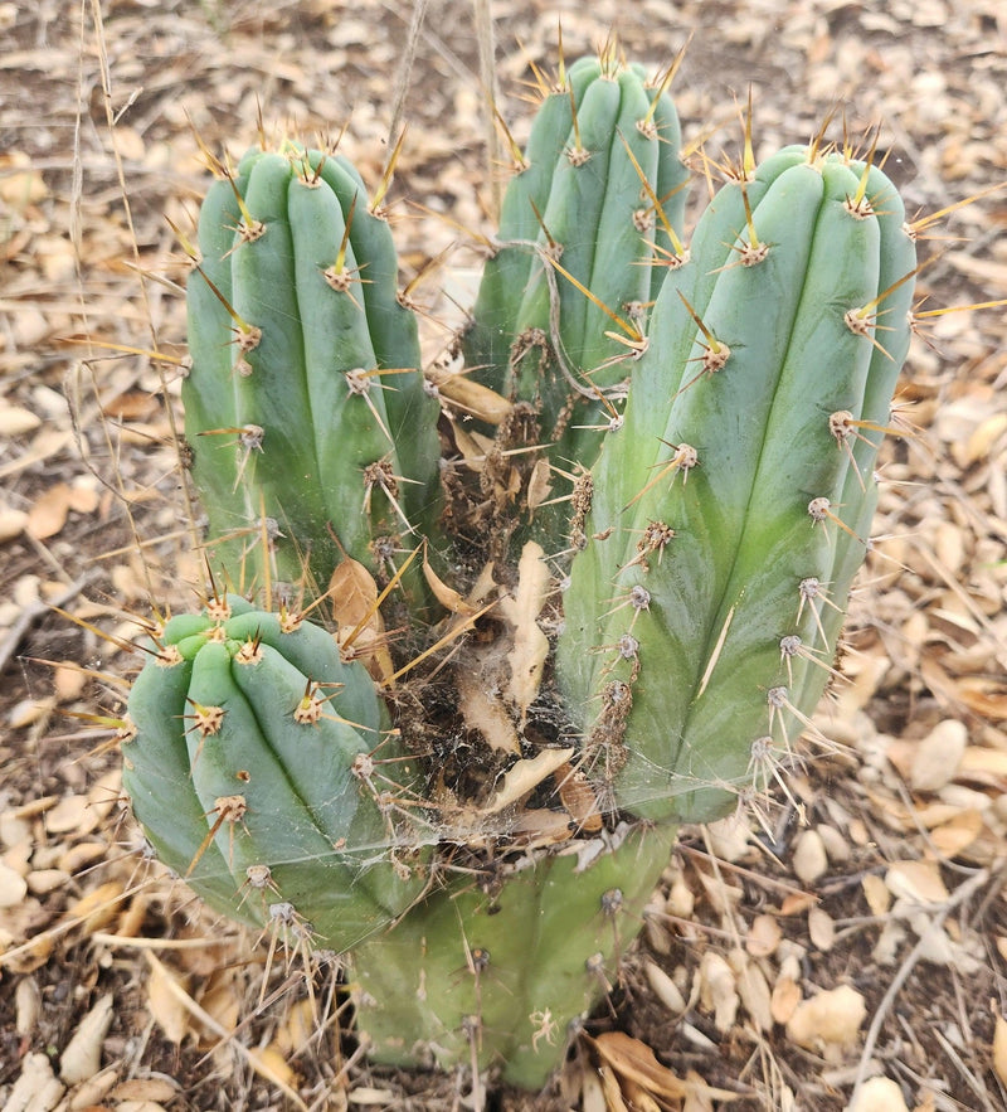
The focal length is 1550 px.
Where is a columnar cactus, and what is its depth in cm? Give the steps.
Position in the image: (628, 586)
Edge pixels: (364, 1032), (674, 110)
Size in pixels = √((674 - 364)² + (1032 - 110)²) = 973 px
Physical size ≈ 31.0 cm
Distance from the camera = focal length × physical size / size in pixels = 1550 × 31.0 / 973 = 49.4 cm
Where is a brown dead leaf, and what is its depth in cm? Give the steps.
Position in the image: (528, 626)
Edge pixels: (523, 726), (531, 542)
Size in pixels = √((531 - 523)² + (726 - 542)²) = 184 px
Physical size ≈ 6.4 cm
Distance from the camera = focal length × physical size / size in pixels = 1550 × 6.4 / 184 = 53.9 cm
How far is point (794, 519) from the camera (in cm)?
44.3
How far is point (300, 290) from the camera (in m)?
0.49
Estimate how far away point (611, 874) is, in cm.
53.5
